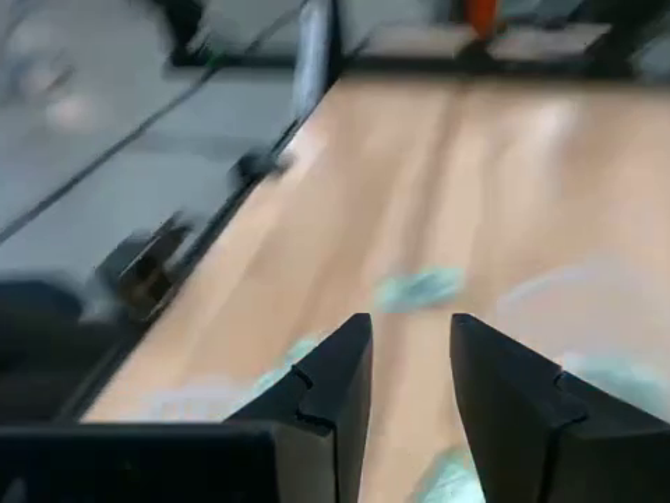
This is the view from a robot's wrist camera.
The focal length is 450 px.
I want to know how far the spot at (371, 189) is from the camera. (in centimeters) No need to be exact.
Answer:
44
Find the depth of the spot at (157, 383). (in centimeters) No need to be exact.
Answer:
31
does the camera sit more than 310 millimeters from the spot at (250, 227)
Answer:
Yep
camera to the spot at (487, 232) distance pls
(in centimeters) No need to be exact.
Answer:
37
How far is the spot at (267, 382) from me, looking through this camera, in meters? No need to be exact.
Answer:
0.29
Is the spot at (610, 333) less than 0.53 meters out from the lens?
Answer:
Yep
